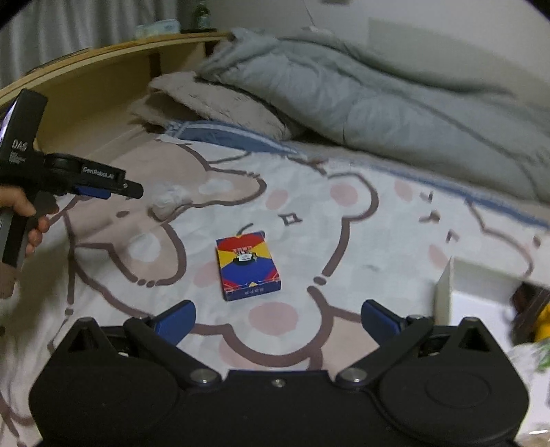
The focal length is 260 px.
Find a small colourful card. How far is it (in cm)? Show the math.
Pixel: (249, 272)
Endpoints: (220, 271), (272, 259)
Size in pixels = √((272 − 220)² + (271 − 259)²) = 53 px
True size ≈ 5.9 cm
Depth = focal length × true size ÷ size in pixels = 260 × 5.9 ÷ 53 = 28.9 cm
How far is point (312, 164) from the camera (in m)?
0.444
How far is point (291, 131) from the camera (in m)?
0.628
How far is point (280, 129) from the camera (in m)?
0.602
